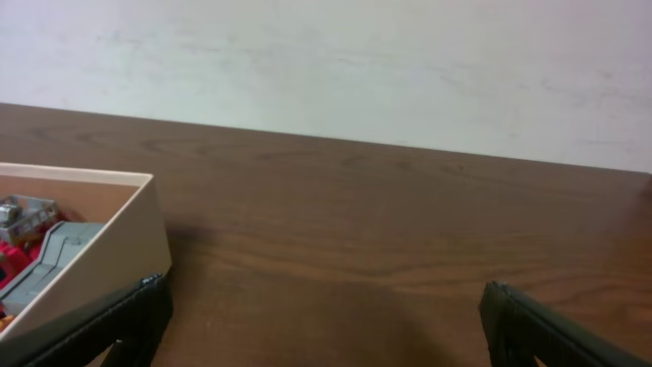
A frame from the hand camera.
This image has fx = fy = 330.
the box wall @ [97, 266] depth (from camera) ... 19.9cm
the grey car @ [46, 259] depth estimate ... 22.4cm
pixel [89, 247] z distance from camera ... 19.1cm
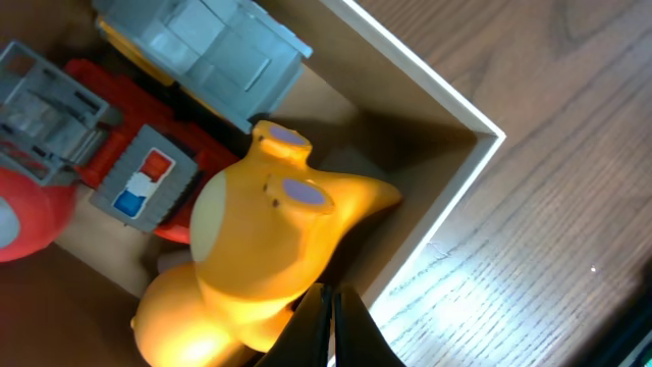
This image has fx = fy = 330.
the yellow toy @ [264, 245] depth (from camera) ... 11.2cm
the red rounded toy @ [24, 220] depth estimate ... 14.1cm
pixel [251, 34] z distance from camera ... 14.0cm
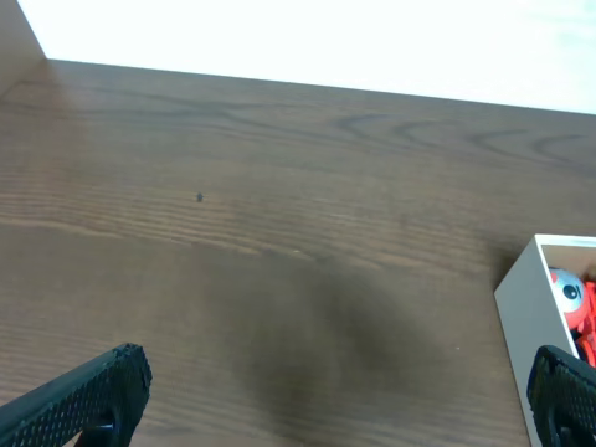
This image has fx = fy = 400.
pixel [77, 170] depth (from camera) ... 53.5cm
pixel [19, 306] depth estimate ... 41.3cm
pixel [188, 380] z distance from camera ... 36.0cm
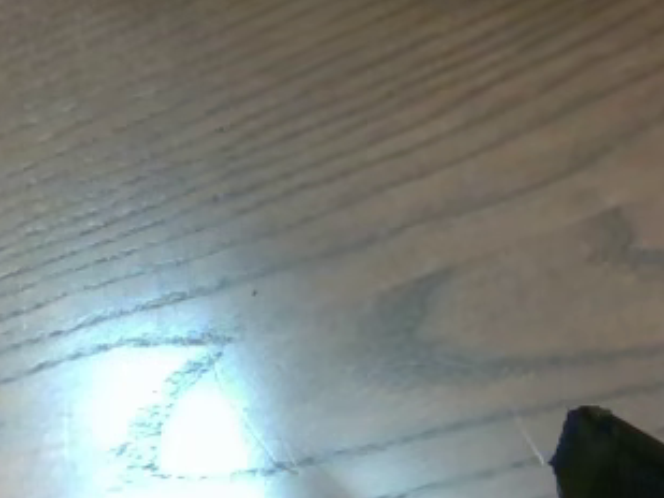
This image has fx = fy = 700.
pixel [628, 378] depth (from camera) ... 25.2cm
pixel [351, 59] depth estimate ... 20.8cm
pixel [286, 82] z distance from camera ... 20.7cm
